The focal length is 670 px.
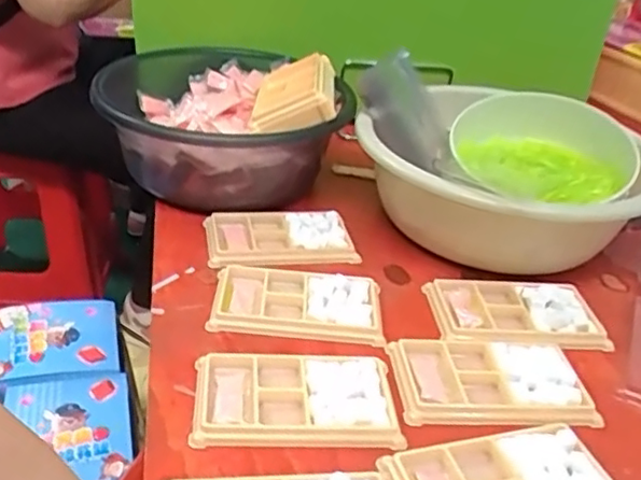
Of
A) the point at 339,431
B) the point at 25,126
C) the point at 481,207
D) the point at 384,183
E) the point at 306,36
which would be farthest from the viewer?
the point at 25,126

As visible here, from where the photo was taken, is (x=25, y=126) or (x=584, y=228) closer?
(x=584, y=228)

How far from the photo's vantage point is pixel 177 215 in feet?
2.116

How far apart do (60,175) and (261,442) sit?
3.174 ft

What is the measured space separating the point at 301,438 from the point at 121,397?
1.470 feet

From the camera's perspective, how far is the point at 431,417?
0.457 meters

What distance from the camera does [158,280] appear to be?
1.839 feet

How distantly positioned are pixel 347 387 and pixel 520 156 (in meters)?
0.326

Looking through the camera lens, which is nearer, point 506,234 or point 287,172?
point 506,234

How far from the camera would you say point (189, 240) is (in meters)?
0.622

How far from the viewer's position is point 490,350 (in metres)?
0.520

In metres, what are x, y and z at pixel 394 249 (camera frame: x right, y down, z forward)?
(0.070, 0.009, 0.634)

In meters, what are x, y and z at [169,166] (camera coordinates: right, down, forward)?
(-0.143, -0.070, 0.623)

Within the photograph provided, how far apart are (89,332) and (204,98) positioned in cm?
35.9

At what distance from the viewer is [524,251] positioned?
576 mm

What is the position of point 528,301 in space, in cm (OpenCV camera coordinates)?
(17.3, 5.2, 56.7)

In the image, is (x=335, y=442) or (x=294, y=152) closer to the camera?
(x=335, y=442)

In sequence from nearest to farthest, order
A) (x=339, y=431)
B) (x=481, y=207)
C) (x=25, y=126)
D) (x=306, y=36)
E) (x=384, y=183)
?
(x=339, y=431) → (x=306, y=36) → (x=481, y=207) → (x=384, y=183) → (x=25, y=126)

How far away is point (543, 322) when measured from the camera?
0.559 m

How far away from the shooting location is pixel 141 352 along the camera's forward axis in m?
1.376

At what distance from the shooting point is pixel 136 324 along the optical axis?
4.596 ft

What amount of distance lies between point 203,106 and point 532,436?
497mm

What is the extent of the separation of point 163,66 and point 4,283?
703 millimetres
